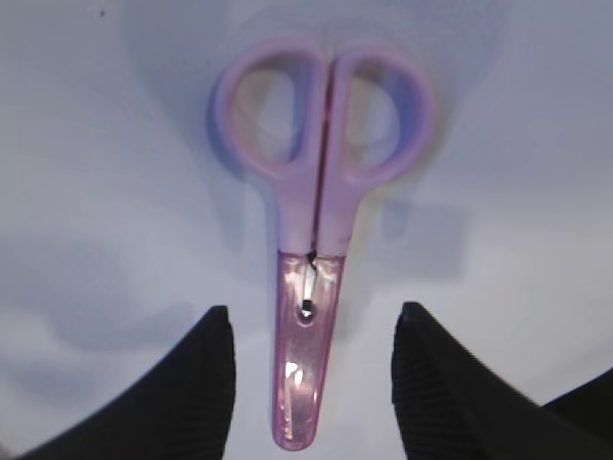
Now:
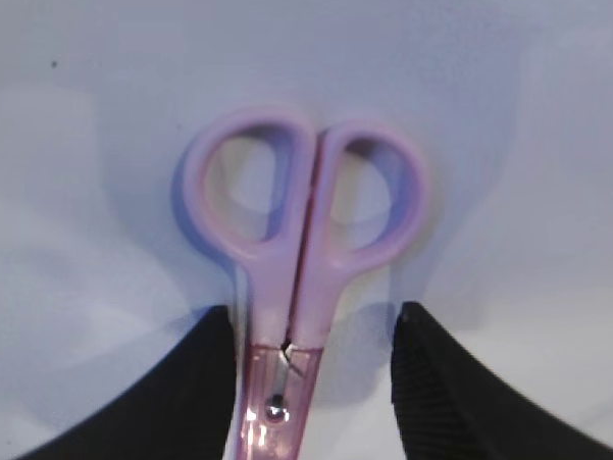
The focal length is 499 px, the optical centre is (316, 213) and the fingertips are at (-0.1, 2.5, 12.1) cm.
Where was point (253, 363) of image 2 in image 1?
[285, 271]
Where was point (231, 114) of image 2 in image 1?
[253, 46]
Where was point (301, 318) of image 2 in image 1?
[324, 230]
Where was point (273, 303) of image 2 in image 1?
[299, 217]
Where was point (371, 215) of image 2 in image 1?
[382, 135]
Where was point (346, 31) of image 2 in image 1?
out of view
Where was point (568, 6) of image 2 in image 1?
out of view
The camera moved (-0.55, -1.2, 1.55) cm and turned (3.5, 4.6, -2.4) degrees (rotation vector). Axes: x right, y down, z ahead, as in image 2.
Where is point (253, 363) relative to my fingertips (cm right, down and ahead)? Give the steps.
Match in image 1: (285, 271)
Lens distortion: small
Corrected for the turn = (285, 271) rotated by (-3.5, -4.6, 2.4) degrees = (241, 301)
Disparity in y = 301 - 363 = -62 px
Pixels from centre = 301 - 213 = 88 px
Depth = (focal length * move down - pixels from centre * move ahead) / disparity = (499 * (-1.2) - 88 * 1.55) / (-62) = (-598.8 - 136.4) / (-62) = -735.2 / (-62) = 11.9 cm
Right of the camera = (x - centre x) * depth / focal length = (253 - 316) * 11.9 / 499 = -1.5 cm
Down from the camera = (y - centre y) * depth / focal length = (363 - 213) * 11.9 / 499 = 3.6 cm
Offset = (right, down, depth) - fingertips = (-1.5, 3.6, 11.9) - (-0.1, 2.5, 12.1) = (-1.4, 1.1, -0.2) cm
Is that point where the fingertips would close? yes
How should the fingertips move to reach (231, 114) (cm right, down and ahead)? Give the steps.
Match in image 1: (253, 46)
Lens distortion: small
Corrected for the turn = (253, 46) rotated by (-3.5, -4.6, 2.4) degrees = (220, 74)
Disparity in y = 74 - 114 = -40 px
Pixels from centre = 74 - 213 = -139 px
Depth = (focal length * move down - pixels from centre * move ahead) / disparity = (499 * (-1.2) - (-139) * 1.55) / (-40) = (-598.8 - (-215.45)) / (-40) = -383.35 / (-40) = 9.6 cm
Right of the camera = (x - centre x) * depth / focal length = (231 - 316) * 9.6 / 499 = -1.6 cm
Down from the camera = (y - centre y) * depth / focal length = (114 - 213) * 9.6 / 499 = -1.9 cm
Offset = (right, down, depth) - fingertips = (-1.6, -1.9, 9.6) - (-0.1, 2.5, 12.1) = (-1.5, -4.4, -2.5) cm
Is that point where the fingertips would close? no
